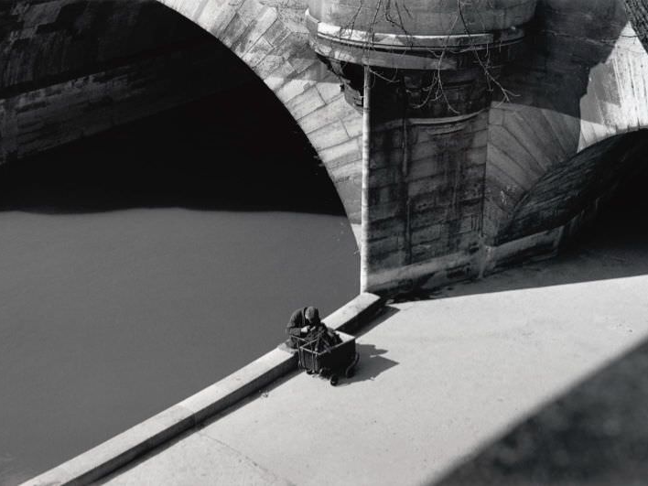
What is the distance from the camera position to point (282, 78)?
14.3m

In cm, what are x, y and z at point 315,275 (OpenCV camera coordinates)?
(-13, 49, 1543)

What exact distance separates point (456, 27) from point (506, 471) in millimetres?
5350

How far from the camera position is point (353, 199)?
14.4 meters

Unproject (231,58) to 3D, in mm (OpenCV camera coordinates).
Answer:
(-2371, -4720, 25645)

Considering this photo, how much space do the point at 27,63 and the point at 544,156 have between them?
11374 mm

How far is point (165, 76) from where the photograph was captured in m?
23.7

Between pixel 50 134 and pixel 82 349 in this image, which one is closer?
pixel 82 349

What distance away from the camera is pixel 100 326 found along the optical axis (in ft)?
46.6

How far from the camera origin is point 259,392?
39.2 ft

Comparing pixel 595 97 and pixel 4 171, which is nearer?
pixel 595 97

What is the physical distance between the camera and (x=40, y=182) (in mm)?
19593

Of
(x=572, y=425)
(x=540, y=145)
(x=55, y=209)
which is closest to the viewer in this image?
(x=572, y=425)

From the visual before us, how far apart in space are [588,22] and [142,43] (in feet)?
41.5

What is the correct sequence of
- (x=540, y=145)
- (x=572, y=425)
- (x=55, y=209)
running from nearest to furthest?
(x=572, y=425) → (x=540, y=145) → (x=55, y=209)

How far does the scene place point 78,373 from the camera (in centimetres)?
1312

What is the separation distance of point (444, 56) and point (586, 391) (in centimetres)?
442

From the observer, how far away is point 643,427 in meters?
11.2

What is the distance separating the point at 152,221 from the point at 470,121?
6467 millimetres

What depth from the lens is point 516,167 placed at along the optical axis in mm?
14025

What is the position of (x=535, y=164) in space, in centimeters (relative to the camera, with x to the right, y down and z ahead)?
(292, -108, 1380)

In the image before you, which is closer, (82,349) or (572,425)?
(572,425)

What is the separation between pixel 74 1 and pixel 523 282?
10992 millimetres
